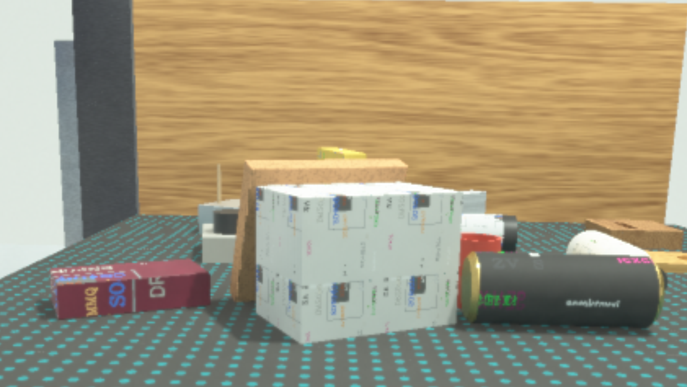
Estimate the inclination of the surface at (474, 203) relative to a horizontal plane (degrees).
90
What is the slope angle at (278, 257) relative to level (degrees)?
90
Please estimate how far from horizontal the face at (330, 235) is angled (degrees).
90
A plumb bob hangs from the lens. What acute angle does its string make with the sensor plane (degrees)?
6
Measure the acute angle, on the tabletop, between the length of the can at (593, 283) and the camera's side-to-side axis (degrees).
0
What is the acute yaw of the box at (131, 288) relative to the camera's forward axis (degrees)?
62
